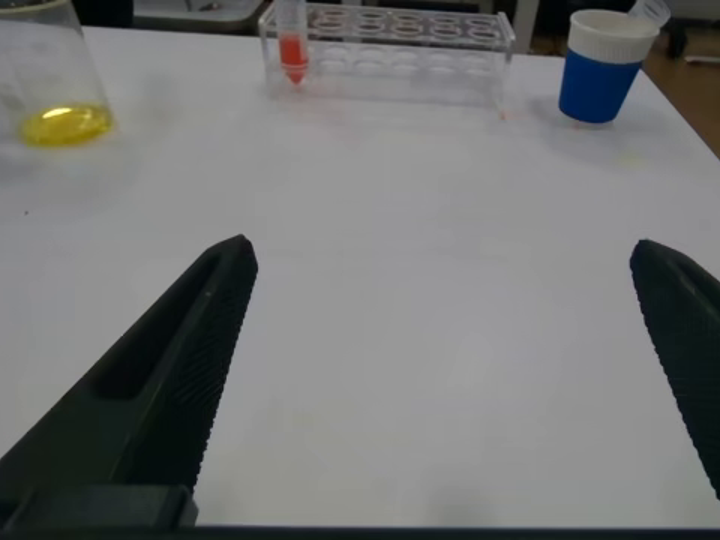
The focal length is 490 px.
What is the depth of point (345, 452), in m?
0.237
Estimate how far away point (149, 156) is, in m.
0.410
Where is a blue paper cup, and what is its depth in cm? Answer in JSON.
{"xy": [612, 36], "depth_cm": 41.7}
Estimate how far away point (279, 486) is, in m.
0.224
